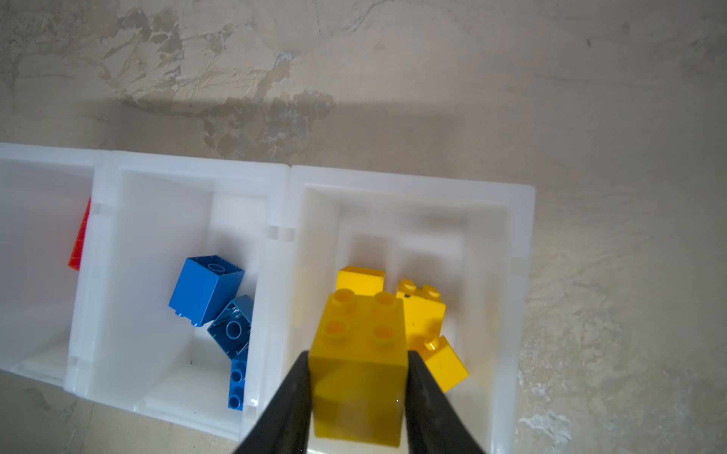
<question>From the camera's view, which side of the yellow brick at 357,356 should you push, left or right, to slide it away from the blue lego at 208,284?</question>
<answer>left</answer>
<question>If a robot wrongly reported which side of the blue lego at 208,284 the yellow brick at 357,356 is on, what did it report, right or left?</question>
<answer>left</answer>
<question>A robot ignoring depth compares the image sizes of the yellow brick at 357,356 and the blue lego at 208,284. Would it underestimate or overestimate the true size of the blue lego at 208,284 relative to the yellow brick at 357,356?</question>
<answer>underestimate</answer>
